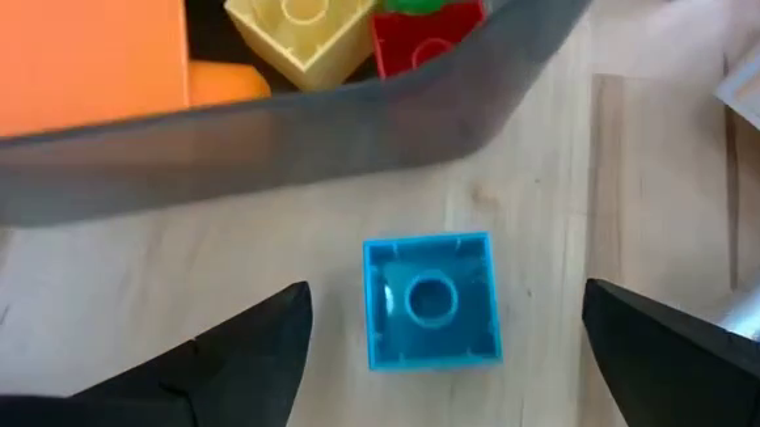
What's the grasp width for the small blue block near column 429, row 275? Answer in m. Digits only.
0.035
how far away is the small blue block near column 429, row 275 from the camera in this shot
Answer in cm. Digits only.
11.8
